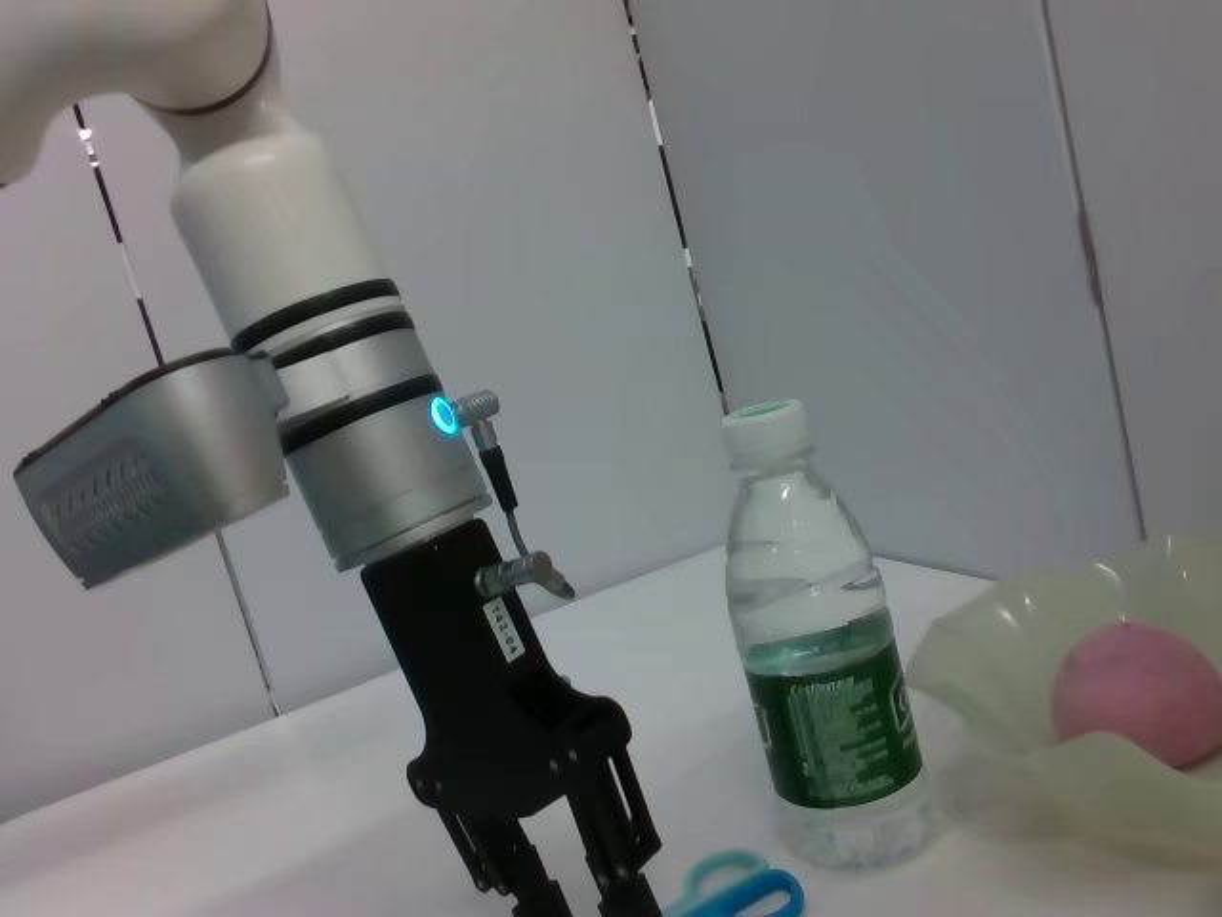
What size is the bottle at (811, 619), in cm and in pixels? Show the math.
True size: about 17.8 cm
Opposite edges: (763, 406), (867, 868)
Size in the image = sqrt((867 - 763)^2 + (868 - 406)^2) = 474 px
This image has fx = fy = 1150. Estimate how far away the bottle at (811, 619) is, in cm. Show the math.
Depth = focal length * true size / size in the image = 1150 * 17.8 / 474 = 43.2 cm
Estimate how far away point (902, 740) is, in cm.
43.4
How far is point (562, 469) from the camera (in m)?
0.899
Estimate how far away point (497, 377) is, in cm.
87.3
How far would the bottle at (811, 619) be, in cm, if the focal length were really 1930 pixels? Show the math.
Depth = focal length * true size / size in the image = 1930 * 17.8 / 474 = 72.5 cm
